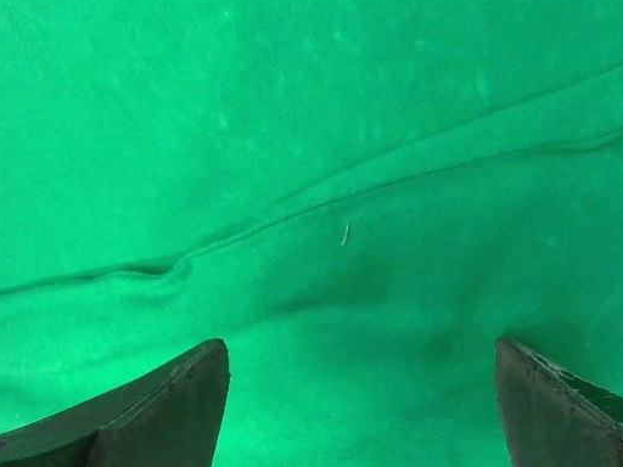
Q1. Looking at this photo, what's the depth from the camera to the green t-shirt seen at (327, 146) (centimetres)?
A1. 15.1cm.

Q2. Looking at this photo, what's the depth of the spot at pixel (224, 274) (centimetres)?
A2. 17.7cm.

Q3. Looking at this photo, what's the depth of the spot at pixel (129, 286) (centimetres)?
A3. 19.4cm.

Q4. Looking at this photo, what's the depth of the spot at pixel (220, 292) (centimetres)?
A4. 18.1cm.

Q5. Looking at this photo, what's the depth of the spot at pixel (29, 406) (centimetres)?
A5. 24.0cm.

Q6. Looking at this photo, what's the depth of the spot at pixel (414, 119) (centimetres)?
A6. 13.9cm.

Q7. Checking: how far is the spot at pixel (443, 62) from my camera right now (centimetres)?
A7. 13.2cm.

